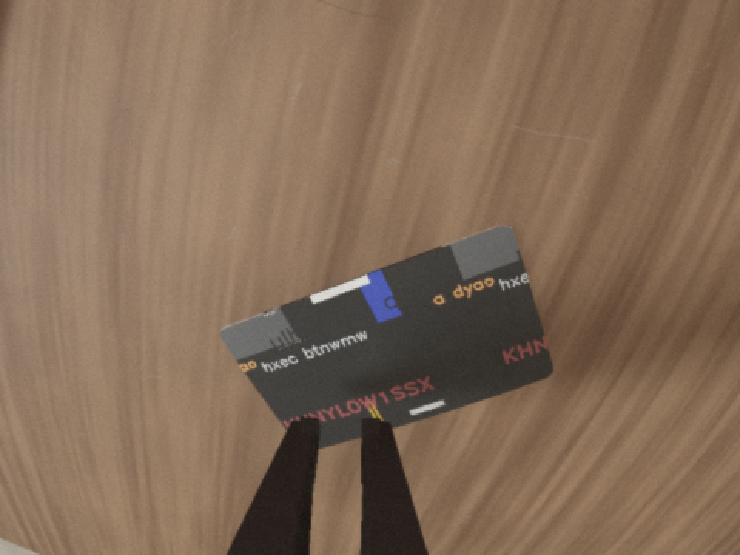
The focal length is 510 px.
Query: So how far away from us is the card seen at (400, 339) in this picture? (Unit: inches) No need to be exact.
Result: 6 in
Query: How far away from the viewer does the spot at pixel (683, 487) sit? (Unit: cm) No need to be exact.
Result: 18 cm
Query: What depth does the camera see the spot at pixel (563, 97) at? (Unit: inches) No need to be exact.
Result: 4 in
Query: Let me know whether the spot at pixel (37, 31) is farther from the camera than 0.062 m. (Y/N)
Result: Y
